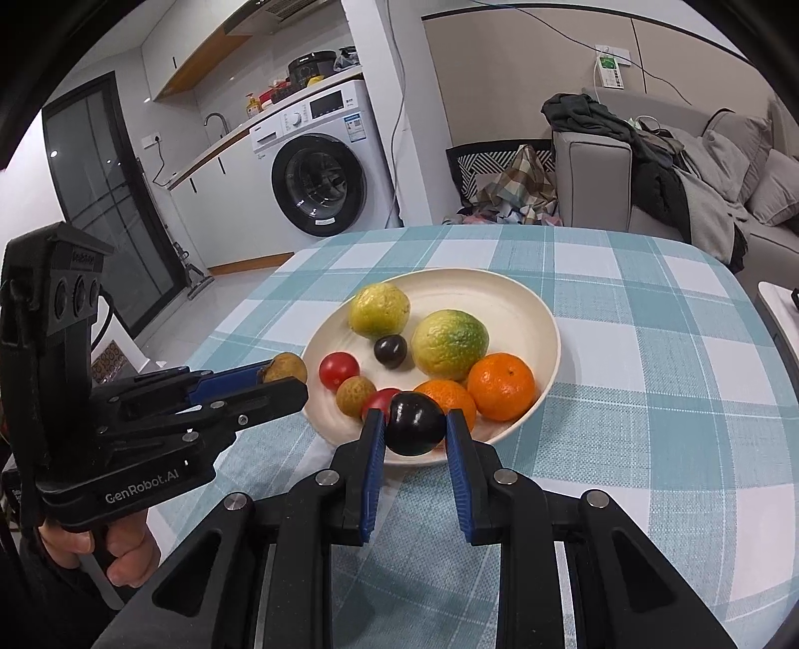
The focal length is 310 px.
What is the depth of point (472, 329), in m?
0.191
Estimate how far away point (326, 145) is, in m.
0.949
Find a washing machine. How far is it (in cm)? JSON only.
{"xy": [319, 180], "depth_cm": 129.8}
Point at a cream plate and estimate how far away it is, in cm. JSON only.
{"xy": [525, 310], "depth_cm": 23.6}
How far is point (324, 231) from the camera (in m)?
1.234
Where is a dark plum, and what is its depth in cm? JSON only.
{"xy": [415, 424], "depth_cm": 11.4}
